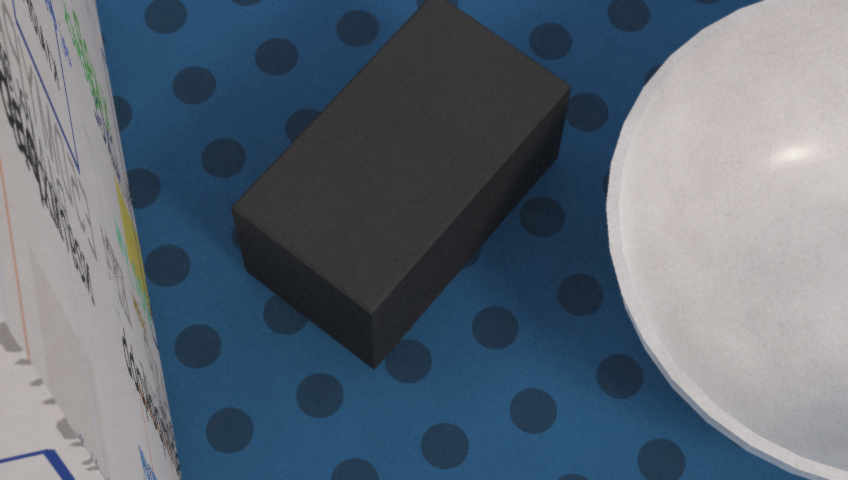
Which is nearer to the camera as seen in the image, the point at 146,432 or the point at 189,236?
the point at 146,432

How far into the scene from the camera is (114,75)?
45.5cm

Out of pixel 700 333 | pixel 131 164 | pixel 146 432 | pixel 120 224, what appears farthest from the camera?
pixel 131 164

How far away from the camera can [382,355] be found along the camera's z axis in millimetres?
417

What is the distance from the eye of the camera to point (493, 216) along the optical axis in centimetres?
42.5

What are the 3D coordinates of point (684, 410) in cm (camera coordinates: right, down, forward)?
(6.7, 4.4, 41.7)

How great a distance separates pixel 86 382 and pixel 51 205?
1.14 inches

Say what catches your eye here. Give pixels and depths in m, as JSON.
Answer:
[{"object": "box", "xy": [402, 178], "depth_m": 0.396}]

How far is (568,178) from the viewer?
0.44 metres

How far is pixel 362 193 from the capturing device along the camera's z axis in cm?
39.5

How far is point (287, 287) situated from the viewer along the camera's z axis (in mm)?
415

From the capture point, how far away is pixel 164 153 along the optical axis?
1.461ft

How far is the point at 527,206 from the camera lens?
440 mm

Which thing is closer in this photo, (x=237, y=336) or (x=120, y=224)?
(x=120, y=224)

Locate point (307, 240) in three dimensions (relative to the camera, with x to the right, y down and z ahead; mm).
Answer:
(-28, 0, 389)

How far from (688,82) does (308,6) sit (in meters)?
0.12

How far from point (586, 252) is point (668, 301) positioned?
0.03 meters

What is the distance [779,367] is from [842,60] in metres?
0.08
